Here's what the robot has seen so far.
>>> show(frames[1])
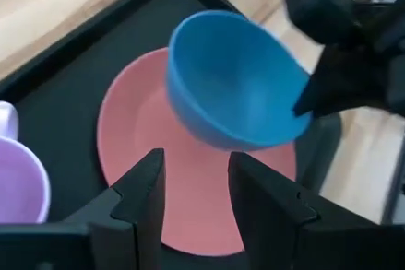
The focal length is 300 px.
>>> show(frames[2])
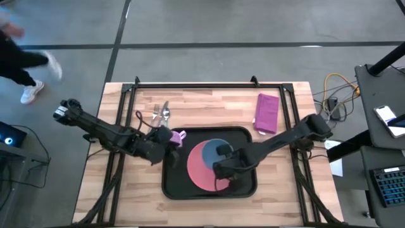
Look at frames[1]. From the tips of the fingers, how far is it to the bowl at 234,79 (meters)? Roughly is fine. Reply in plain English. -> The bowl at 234,79 is 0.23 m away.
